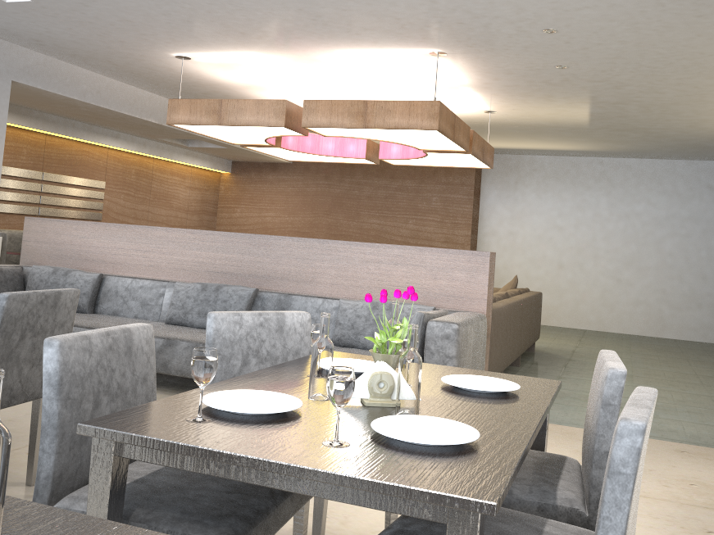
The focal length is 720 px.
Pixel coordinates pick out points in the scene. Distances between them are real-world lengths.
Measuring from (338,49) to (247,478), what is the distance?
473cm

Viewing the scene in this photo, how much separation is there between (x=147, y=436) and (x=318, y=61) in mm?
5090

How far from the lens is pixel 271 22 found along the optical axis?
4973 mm

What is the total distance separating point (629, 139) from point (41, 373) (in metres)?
7.75

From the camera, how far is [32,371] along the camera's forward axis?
8.34ft

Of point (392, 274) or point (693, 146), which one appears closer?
point (392, 274)

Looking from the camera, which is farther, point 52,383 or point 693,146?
point 693,146

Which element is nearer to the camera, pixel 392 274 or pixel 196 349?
pixel 196 349

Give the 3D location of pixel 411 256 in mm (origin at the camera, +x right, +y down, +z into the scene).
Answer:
(356, -77, 4775)

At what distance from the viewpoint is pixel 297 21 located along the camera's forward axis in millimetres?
4906

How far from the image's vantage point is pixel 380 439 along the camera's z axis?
143cm

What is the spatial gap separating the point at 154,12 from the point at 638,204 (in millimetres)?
7598

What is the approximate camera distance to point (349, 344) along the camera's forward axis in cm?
458

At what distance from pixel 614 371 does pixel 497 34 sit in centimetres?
365

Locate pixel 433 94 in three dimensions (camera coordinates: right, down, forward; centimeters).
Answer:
(75, -169, 695)

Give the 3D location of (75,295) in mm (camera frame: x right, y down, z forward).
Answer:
(-1019, 98, 2676)

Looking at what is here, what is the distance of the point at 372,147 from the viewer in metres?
7.86

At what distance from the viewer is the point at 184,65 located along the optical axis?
6532 millimetres

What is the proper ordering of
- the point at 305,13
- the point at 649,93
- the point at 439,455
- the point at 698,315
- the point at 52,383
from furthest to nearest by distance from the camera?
the point at 698,315
the point at 649,93
the point at 305,13
the point at 52,383
the point at 439,455

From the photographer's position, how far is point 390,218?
11.0 meters

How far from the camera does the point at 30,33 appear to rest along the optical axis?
5.81 meters

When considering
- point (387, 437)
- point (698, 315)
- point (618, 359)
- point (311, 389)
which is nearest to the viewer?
point (387, 437)

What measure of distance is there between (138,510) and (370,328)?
310 cm
